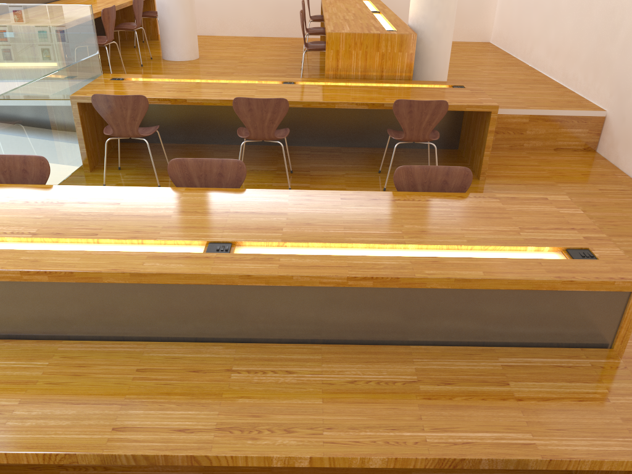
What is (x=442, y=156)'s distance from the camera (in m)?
4.83

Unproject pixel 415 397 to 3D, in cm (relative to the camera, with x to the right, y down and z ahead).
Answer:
(34, 55, 187)

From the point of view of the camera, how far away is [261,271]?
6.49 ft

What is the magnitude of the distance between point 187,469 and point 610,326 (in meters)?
1.80

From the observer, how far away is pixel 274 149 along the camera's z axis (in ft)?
16.0

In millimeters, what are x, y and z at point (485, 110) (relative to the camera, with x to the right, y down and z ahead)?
(1268, -945, 4096)

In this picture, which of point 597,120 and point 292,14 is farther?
point 292,14

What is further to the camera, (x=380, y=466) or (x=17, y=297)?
(x=17, y=297)

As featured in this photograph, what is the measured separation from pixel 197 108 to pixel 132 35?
11.5 ft

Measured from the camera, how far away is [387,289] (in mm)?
2007

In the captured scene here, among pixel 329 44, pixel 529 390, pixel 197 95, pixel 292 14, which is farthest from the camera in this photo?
pixel 292 14

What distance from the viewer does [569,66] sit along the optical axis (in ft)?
18.4

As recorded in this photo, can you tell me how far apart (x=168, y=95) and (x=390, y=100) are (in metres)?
1.67

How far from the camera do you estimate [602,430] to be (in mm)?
1767

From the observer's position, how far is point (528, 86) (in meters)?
5.66

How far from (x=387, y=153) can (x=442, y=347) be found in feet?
9.79

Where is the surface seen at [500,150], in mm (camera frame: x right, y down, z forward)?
(1687, -794, 5012)

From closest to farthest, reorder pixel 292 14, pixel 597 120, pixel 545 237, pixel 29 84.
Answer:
1. pixel 545 237
2. pixel 29 84
3. pixel 597 120
4. pixel 292 14

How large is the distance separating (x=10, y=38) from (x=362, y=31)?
2915 millimetres

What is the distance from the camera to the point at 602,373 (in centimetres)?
200

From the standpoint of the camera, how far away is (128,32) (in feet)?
24.6

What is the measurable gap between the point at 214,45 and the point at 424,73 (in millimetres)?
3350

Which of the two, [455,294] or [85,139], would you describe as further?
[85,139]
